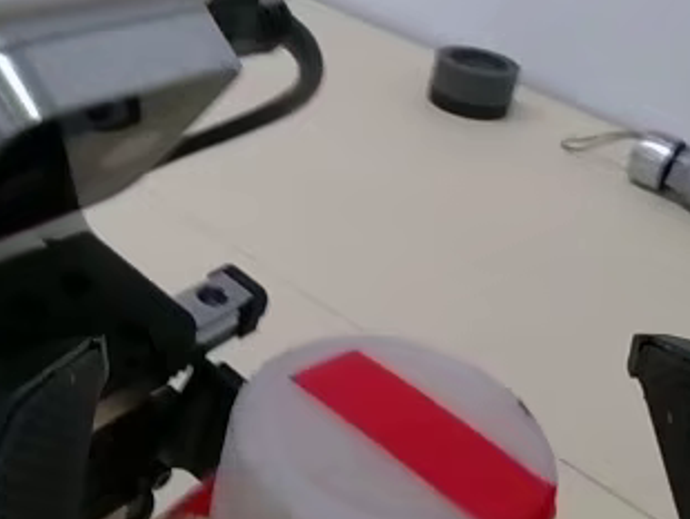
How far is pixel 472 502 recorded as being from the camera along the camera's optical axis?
96 mm

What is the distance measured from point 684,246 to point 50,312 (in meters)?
0.485

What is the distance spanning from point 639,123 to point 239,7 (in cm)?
62.3

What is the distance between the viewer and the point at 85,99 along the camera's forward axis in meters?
0.105

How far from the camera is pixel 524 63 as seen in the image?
0.759 meters

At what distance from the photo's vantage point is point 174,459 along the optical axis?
0.176 metres

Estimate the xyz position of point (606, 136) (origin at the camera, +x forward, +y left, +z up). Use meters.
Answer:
(0.688, -0.198, 0.093)

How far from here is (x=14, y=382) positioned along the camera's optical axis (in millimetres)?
82

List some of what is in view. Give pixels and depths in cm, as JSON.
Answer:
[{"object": "red-and-white cap", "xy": [386, 502], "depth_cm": 9.3}]

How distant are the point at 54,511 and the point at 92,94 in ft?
0.166

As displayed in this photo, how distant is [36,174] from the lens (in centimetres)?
11.9

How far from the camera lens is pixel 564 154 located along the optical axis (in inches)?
25.74

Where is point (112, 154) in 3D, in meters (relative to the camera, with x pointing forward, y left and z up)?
(0.129, 0.035, 0.016)

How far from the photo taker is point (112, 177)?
142mm
